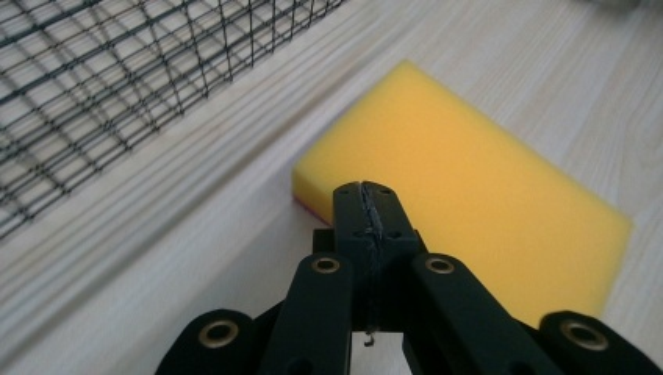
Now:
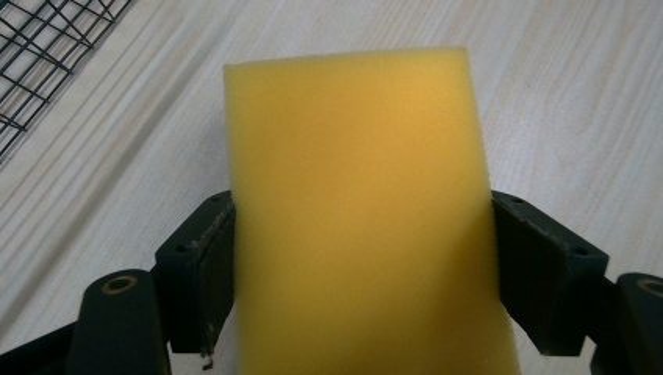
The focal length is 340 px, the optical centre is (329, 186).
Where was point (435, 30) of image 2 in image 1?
[546, 63]
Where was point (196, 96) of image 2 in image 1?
[382, 66]
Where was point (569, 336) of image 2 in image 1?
on the gripper
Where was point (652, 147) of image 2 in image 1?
out of view
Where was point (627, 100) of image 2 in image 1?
out of view
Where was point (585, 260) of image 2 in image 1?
on the gripper
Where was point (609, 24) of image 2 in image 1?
out of view
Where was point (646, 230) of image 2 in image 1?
out of view
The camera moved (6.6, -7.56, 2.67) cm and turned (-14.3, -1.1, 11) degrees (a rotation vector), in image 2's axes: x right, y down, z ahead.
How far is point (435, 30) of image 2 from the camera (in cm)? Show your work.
Match in image 1: (546, 63)
Lens distortion: small
Without the rotation = (546, 63) rotated by (14.3, 1.1, -11) degrees = (549, -97)
Disparity in y = -97 - 30 = -127 px
Pixels from centre = -97 - 186 = -283 px
Depth = (focal length * move down - pixels from centre * move ahead) / disparity = (340 * (-7.56) - (-283) * 2.67) / (-127) = (-2570.4 - (-755.61)) / (-127) = -1814.79 / (-127) = 14.3 cm
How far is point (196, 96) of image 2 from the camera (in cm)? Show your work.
Match in image 1: (382, 66)
Lens distortion: small
Without the rotation = (382, 66) rotated by (14.3, 1.1, -11) degrees = (360, -51)
Disparity in x = 360 - 196 = 164 px
Pixels from centre = 360 - 329 = 31 px
Depth = (focal length * move right - pixels from centre * move ahead) / disparity = (340 * 6.6 - 31 * 2.67) / 164 = (2244 - 82.77) / 164 = 2161.23 / 164 = 13.2 cm
